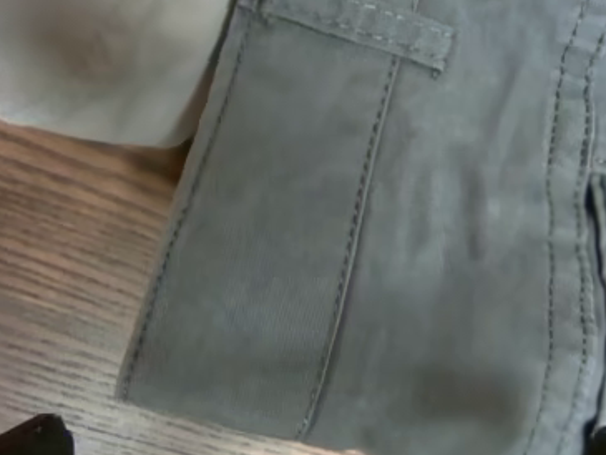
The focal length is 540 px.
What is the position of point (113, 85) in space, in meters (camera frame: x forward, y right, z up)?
(0.122, -0.041, 0.031)

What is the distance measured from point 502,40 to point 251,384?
0.124 metres

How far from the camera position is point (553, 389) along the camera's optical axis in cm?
16.0

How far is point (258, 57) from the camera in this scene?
0.493 ft

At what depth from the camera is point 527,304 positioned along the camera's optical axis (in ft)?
0.533

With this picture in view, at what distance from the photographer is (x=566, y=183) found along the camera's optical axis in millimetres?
166

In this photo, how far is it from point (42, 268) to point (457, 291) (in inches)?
4.80

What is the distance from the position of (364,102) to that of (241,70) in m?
0.035

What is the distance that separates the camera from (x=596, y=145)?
0.167 meters

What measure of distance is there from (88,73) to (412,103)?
0.086 meters

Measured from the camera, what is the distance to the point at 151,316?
0.146m

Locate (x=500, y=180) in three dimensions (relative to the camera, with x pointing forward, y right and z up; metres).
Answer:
(0.163, 0.060, 0.014)

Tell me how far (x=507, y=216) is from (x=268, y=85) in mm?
81

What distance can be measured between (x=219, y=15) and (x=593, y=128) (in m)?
0.118

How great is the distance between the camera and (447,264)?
16.0 centimetres

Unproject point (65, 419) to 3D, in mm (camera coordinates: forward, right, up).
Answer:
(168, -74, -60)

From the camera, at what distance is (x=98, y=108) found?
12.4 centimetres

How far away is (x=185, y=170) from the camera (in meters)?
0.148
